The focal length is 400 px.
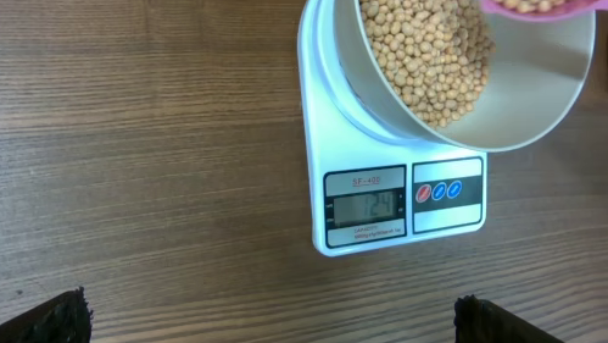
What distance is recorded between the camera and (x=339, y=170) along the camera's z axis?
27.9 centimetres

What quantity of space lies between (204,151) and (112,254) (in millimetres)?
89

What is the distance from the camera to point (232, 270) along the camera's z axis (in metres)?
0.27

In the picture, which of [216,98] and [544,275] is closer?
[216,98]

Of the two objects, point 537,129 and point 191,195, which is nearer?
point 537,129

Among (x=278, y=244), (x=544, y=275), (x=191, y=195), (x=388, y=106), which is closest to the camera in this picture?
(x=388, y=106)

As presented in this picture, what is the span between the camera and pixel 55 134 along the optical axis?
23.7 centimetres

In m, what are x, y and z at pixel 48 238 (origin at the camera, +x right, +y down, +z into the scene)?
(-0.158, 0.041, 0.234)

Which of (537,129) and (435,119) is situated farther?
(435,119)

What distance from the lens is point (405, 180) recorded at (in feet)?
0.98

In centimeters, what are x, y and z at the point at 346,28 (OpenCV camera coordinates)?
(2.2, -7.5, 21.1)

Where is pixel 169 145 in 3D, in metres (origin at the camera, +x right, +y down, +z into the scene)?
(-0.090, -0.017, 0.261)

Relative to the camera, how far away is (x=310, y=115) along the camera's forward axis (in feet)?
0.90

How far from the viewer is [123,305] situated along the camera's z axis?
0.25 m

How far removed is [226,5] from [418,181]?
190 millimetres

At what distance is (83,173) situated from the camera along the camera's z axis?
0.795ft

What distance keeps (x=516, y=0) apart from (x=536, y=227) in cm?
24.7

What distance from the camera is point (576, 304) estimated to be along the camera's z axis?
1.269 feet

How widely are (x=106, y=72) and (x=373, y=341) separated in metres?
0.27

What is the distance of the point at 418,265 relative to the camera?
0.33 metres

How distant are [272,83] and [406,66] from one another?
0.309ft

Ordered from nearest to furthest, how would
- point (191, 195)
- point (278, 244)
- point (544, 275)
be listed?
1. point (191, 195)
2. point (278, 244)
3. point (544, 275)

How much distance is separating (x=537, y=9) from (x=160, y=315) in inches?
10.88
